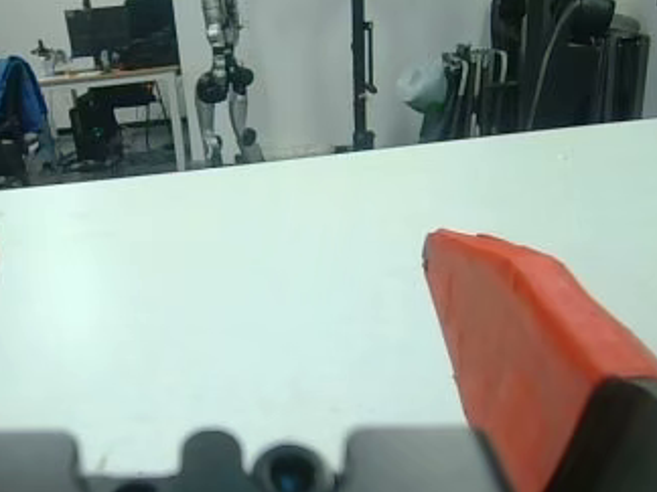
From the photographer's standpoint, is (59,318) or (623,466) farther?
(59,318)

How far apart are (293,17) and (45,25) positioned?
2.621 meters

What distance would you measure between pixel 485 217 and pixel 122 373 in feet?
0.958

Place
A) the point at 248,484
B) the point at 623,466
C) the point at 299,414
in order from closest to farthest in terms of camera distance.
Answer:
the point at 248,484 → the point at 623,466 → the point at 299,414

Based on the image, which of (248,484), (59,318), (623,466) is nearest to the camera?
(248,484)

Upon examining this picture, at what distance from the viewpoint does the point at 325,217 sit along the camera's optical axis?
489 mm

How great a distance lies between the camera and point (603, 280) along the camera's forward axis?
35.9 centimetres

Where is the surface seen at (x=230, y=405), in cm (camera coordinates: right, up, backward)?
(-4.2, -6.9, -25.6)

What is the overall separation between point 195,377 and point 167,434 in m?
0.043

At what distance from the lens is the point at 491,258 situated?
0.359ft

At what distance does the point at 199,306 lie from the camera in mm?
353

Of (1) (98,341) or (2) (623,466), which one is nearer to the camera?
(2) (623,466)

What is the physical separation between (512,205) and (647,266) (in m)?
0.126

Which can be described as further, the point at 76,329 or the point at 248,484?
the point at 76,329

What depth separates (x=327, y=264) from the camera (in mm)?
399

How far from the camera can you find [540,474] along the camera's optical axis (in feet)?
0.295

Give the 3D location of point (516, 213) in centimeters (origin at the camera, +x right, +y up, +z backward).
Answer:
(13.0, 2.2, -47.0)

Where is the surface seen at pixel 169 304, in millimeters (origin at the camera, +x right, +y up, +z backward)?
(-94, -35, -355)

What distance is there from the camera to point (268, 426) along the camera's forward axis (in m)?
0.241

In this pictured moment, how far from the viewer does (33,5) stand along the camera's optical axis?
14.052 feet

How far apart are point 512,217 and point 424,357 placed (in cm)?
20.7

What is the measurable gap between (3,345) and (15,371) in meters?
0.036

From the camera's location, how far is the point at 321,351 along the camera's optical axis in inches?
11.67
